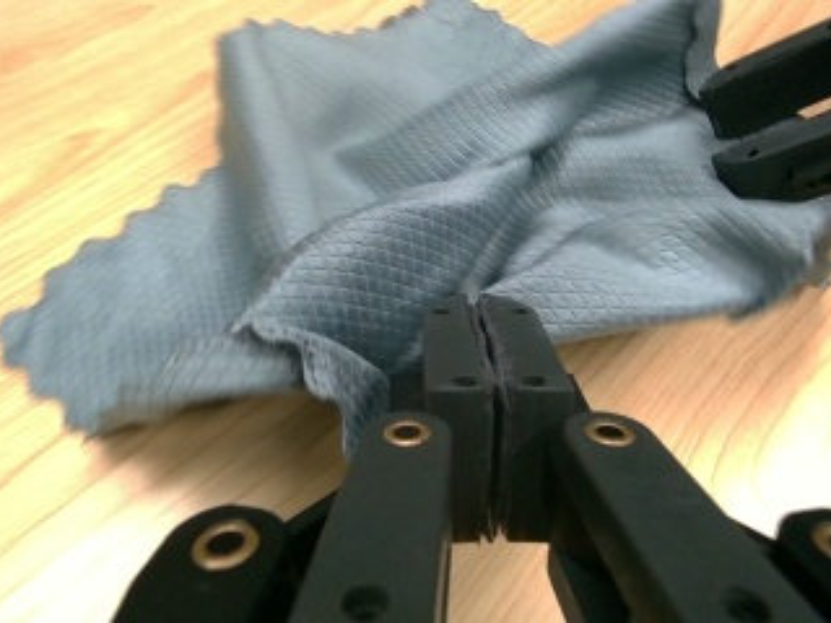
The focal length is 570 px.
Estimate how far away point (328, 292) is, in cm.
11.0
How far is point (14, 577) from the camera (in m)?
0.115
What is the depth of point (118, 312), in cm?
15.1
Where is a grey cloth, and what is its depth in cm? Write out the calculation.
Pixel: (458, 159)
Edge pixels: (2, 338), (694, 101)
Size in the image = √((694 - 2)² + (338 - 101)²) = 731 px
Real size ≈ 22.4 cm
Distance = focal length · real size / size in the image = 570 · 22.4 / 731 = 17.5 cm
